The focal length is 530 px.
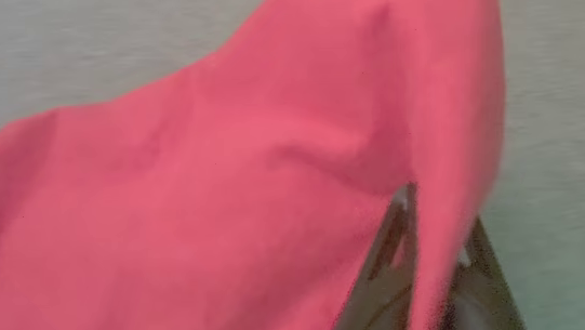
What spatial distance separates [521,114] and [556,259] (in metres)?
0.062

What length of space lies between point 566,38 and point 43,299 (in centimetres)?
21.8

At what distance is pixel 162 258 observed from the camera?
0.555 ft

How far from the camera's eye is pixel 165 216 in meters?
0.177

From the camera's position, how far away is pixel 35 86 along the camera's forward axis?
0.777 ft

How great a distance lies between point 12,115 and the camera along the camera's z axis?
23.0cm

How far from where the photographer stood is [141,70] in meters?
0.234

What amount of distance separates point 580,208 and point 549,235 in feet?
0.054

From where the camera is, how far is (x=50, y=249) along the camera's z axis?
0.606 feet

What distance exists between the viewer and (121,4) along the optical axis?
0.259 m

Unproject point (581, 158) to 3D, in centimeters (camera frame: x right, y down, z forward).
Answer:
(10.8, -0.2, 18.3)

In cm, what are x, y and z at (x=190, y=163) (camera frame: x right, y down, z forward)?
(-3.1, 0.0, 18.1)

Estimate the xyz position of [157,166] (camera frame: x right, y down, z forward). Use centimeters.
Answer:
(-4.3, 0.0, 19.1)

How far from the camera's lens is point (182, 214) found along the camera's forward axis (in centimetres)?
17.4

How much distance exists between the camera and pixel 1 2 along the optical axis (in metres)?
0.273
